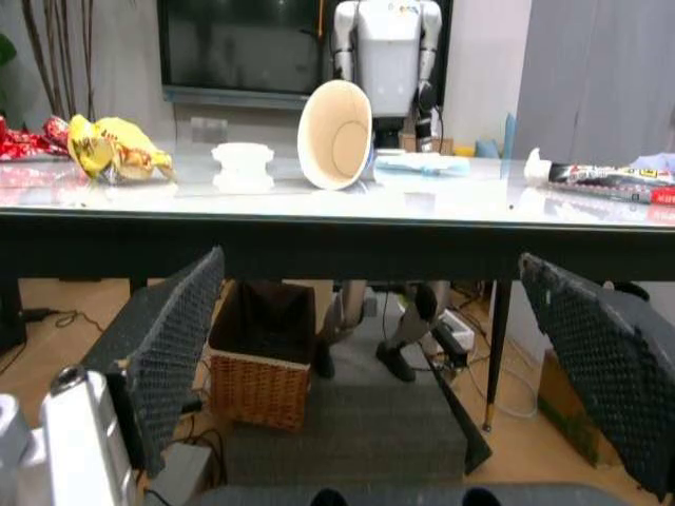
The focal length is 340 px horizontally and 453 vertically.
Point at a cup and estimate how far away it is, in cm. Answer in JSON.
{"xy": [335, 133], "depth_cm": 39.8}
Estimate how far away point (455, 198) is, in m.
0.371
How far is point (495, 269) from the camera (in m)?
0.315
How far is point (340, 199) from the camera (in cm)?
33.6
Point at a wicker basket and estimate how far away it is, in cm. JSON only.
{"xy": [258, 369], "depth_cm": 102.1}
